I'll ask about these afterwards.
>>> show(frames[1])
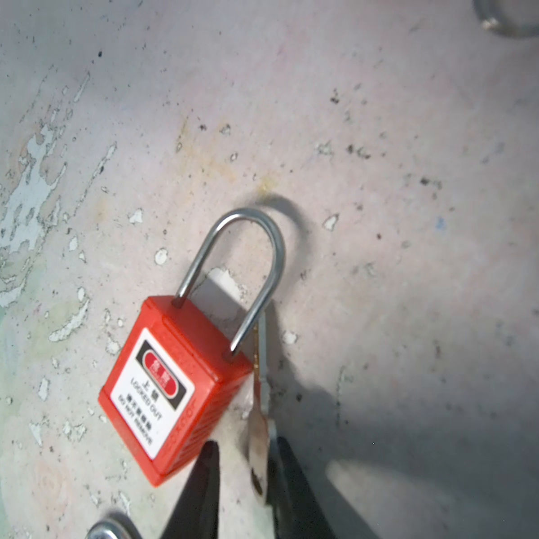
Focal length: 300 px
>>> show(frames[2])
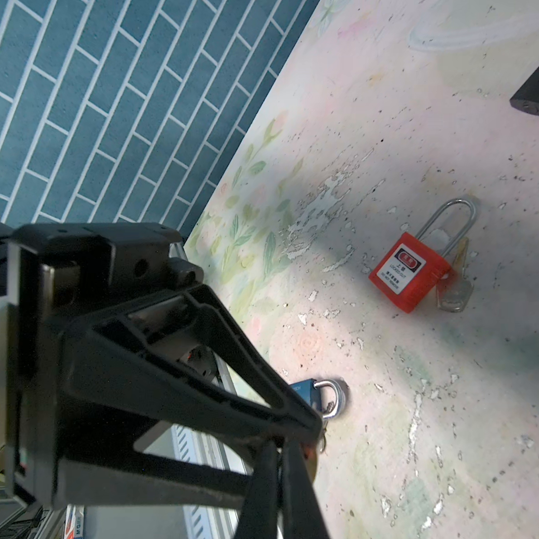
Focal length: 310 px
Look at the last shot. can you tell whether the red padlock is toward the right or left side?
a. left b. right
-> b. right
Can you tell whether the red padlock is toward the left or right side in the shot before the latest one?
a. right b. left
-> b. left
